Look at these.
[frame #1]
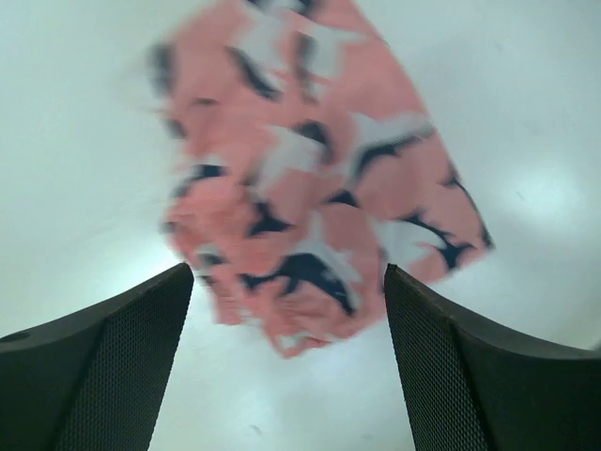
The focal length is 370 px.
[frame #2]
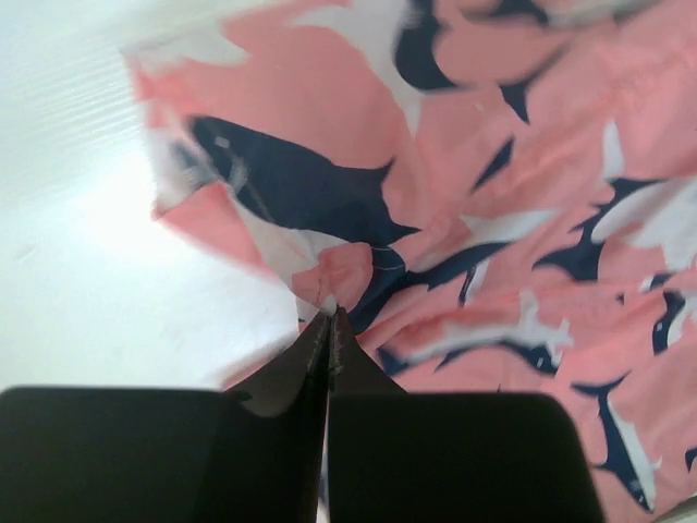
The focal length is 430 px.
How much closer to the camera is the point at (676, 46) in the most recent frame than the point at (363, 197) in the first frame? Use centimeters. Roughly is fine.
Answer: 10cm
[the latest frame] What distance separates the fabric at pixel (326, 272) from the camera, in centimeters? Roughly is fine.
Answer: about 28cm
